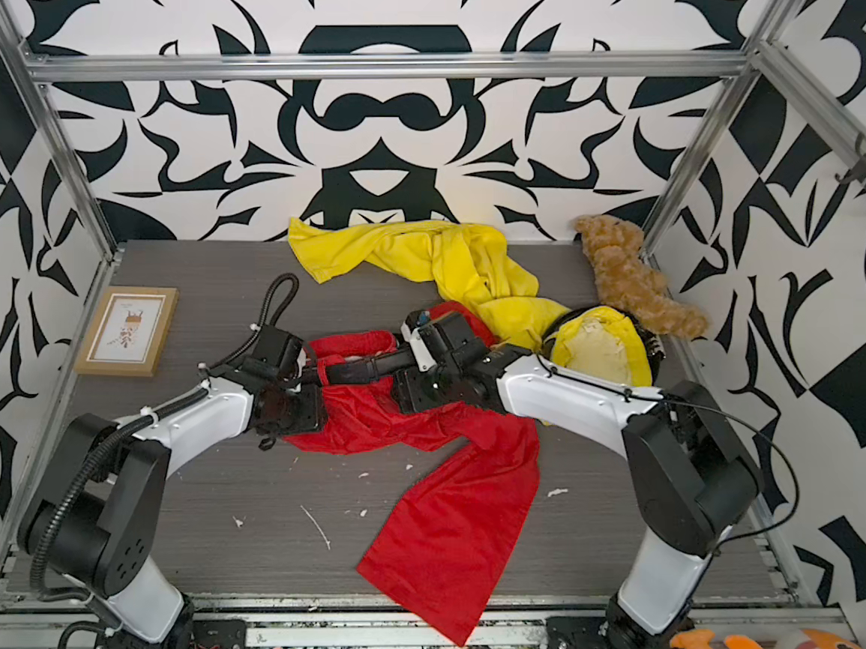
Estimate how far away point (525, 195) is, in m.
1.180
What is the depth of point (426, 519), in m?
0.863
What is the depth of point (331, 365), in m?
0.892
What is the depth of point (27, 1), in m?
0.876
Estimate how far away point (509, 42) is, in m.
0.928
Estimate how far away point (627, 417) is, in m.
0.519
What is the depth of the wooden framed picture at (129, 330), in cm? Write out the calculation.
Physical size ≈ 15.9 cm
Edges: (90, 319), (168, 341)
Apparent size = √((168 − 90)² + (341 − 319)²) = 81 px
Focal length ≈ 570 px
Depth = focal length × physical size ÷ apparent size = 570 × 15.9 ÷ 81 = 111.9 cm
